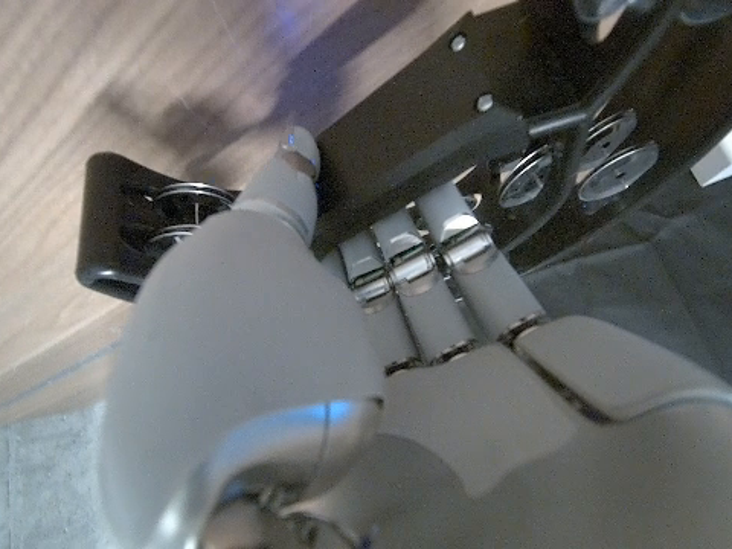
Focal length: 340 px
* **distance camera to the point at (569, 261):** 0.473 m.
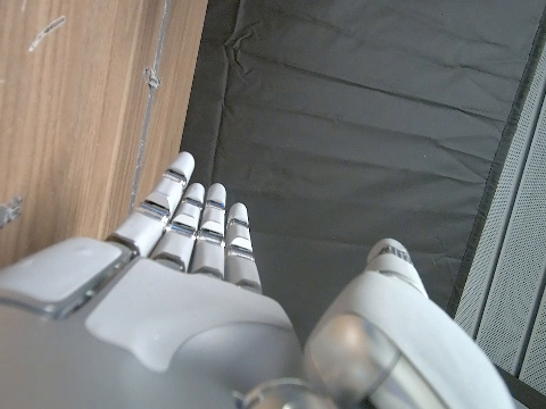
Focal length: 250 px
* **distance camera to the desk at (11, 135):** 0.126 m.
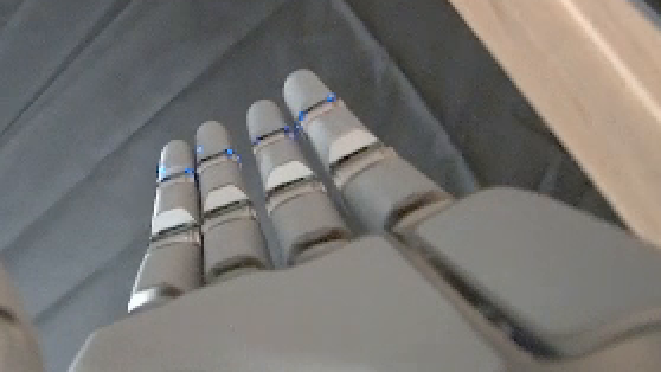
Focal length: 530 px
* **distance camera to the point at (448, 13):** 0.532 m.
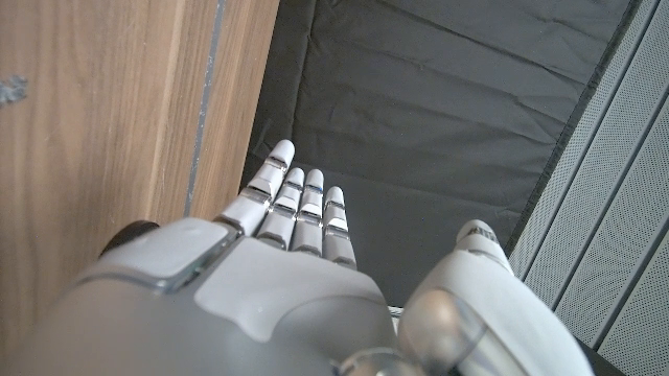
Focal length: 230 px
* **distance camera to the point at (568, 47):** 0.610 m.
